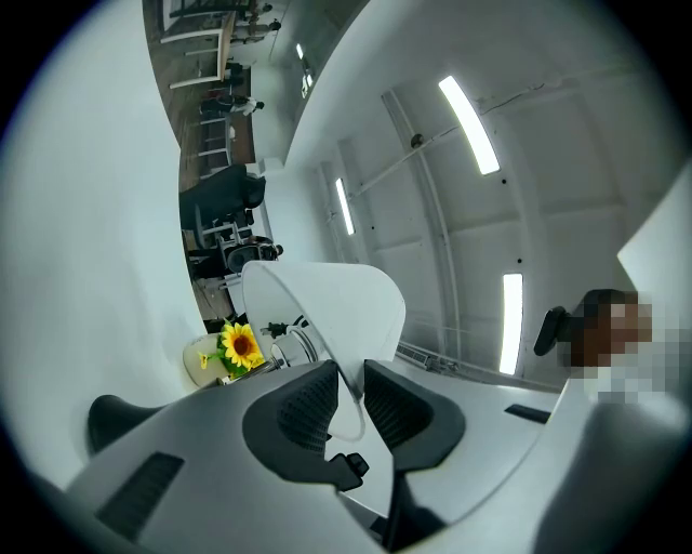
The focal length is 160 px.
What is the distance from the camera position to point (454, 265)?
2400mm

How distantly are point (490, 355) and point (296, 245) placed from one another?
4.69 m

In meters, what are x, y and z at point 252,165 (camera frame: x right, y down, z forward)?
(-2.547, -3.015, 3.486)

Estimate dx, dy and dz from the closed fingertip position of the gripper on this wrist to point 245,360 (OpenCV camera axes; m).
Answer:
(-0.209, 0.111, 0.162)

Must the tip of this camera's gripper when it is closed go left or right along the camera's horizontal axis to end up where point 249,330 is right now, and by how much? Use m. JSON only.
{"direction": "left", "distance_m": 0.214}

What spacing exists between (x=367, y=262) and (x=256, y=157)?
408.1 cm

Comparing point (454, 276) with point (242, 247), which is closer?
point (242, 247)

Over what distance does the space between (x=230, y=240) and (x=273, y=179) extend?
202.8 centimetres

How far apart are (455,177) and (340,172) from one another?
2.68 m

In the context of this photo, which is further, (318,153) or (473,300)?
(318,153)

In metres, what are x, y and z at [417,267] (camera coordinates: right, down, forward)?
(1.313, -0.190, 2.934)

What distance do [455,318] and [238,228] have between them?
4154 mm

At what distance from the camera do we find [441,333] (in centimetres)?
258.8

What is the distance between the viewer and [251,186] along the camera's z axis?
947 millimetres

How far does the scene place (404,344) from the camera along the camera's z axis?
3.16 m

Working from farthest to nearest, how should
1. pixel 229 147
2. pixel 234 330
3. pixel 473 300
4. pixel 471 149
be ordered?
pixel 229 147, pixel 473 300, pixel 471 149, pixel 234 330

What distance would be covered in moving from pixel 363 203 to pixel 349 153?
138.5 centimetres

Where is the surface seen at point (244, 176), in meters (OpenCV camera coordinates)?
(-0.663, -0.651, 0.852)

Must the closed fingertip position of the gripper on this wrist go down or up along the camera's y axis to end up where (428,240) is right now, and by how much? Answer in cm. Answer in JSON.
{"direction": "up", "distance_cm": 66.7}

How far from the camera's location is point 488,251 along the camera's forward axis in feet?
6.27

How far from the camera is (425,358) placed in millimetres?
2576

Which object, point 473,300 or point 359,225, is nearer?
point 473,300

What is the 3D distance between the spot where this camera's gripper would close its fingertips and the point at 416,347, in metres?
3.40

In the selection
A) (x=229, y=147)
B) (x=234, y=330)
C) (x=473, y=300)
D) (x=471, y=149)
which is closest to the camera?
(x=234, y=330)

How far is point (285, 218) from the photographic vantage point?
3917 mm

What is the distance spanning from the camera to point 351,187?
3.51 m

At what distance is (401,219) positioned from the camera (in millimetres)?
2969
